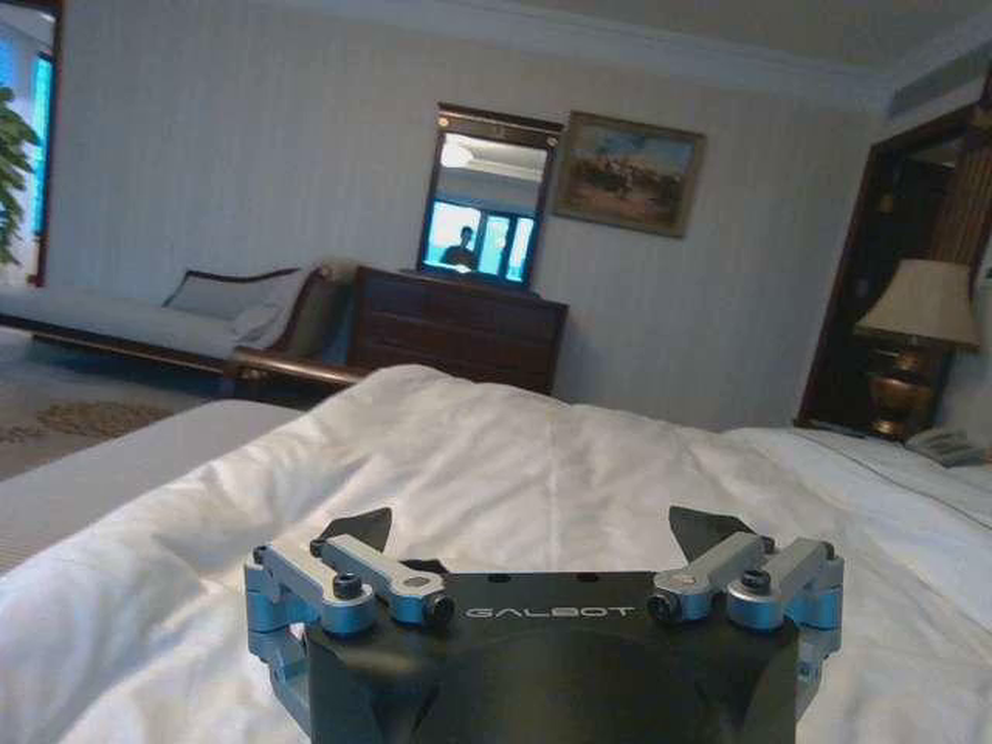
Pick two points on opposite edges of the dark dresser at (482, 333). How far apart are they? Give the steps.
Actual span ~ 112.4 cm
Opposite edges: (354, 315), (558, 344)
Span in pixels = sqrt((558 - 354)**2 + (344 - 315)**2) = 206 px
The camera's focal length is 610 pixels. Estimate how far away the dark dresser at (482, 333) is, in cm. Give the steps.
Distance = focal length * actual span / span in pixels = 610 * 112.4 / 206 = 332.8 cm
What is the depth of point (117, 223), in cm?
382.4
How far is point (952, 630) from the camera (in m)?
0.77
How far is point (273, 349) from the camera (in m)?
3.16
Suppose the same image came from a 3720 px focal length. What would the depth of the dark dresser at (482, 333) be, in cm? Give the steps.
Distance = focal length * actual span / span in pixels = 3720 * 112.4 / 206 = 2029.7 cm
